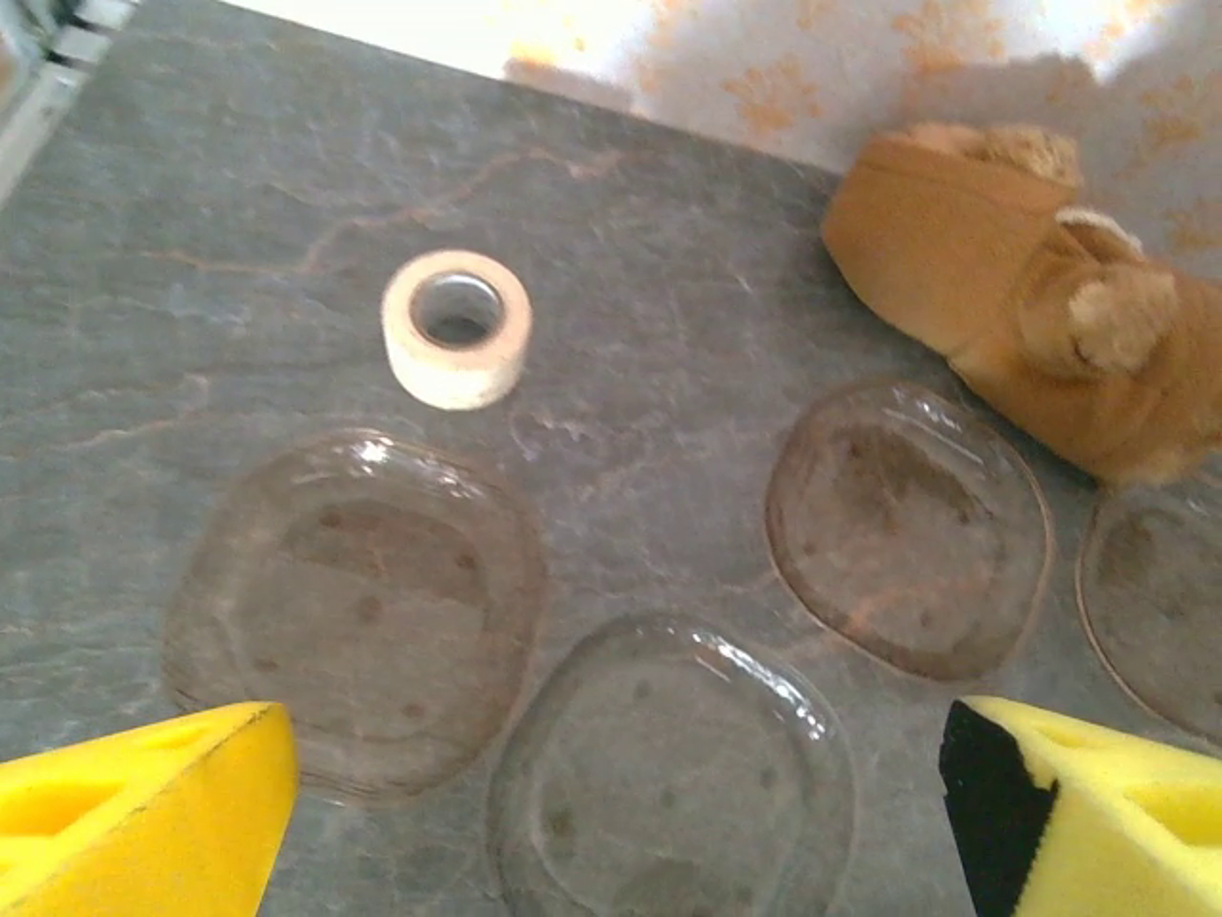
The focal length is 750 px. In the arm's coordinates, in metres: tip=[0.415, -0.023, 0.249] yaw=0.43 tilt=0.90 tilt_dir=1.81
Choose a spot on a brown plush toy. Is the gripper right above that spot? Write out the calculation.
Brown plush toy: pixel (957, 230)
Spot straight below the gripper: (487, 780)
Offset right in the image: about 0.203 m
Offset up in the image: about 0.239 m
Image right, in the arm's axes = (cos(yaw), sin(yaw)) = (cos(0.43), sin(0.43)) = (0.909, 0.417)
Image up, in the arm's axes = (-sin(yaw), cos(yaw)) = (-0.417, 0.909)
Move = offset right * image right + offset up * image up = 0.203 * (0.909, 0.417) + 0.239 * (-0.417, 0.909) = (0.085, 0.302) m
Target = tip + move = (0.415, -0.023) + (0.085, 0.302) = (0.500, 0.279) m
Distance to move = sqrt(0.085^2 + 0.302^2) = 0.314 m
Lined up (within 0.02 m)? 0.314 >= 0.02, so no
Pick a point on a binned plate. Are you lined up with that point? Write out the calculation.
Binned plate: pixel (905, 516)
Spot straight below the gripper: (487, 780)
Offset right in the image: about 0.204 m
Offset up in the image: about 0.123 m
Image right, in the arm's axes = (cos(yaw), sin(yaw)) = (cos(0.43), sin(0.43)) = (0.909, 0.417)
Image up, in the arm's axes = (-sin(yaw), cos(yaw)) = (-0.417, 0.909)
Move = offset right * image right + offset up * image up = 0.204 * (0.909, 0.417) + 0.123 * (-0.417, 0.909) = (0.134, 0.197) m
Target = tip + move = (0.415, -0.023) + (0.134, 0.197) = (0.549, 0.174) m
Distance to move = sqrt(0.134^2 + 0.197^2) = 0.238 m
Lined up (within 0.02 m)? 0.238 >= 0.02, so no
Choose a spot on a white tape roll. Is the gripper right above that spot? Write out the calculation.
White tape roll: pixel (455, 306)
Spot straight below the gripper: (487, 780)
Offset right in the image: about -0.030 m
Offset up in the image: about 0.214 m
Image right, in the arm's axes = (cos(yaw), sin(yaw)) = (cos(0.43), sin(0.43)) = (0.909, 0.417)
Image up, in the arm's axes = (-sin(yaw), cos(yaw)) = (-0.417, 0.909)
Move = offset right * image right + offset up * image up = -0.030 * (0.909, 0.417) + 0.214 * (-0.417, 0.909) = (-0.117, 0.182) m
Target = tip + move = (0.415, -0.023) + (-0.117, 0.182) = (0.298, 0.159) m
Distance to move = sqrt((-0.117)^2 + 0.182^2) = 0.216 m
Lined up (within 0.02 m)? 0.216 >= 0.02, so no
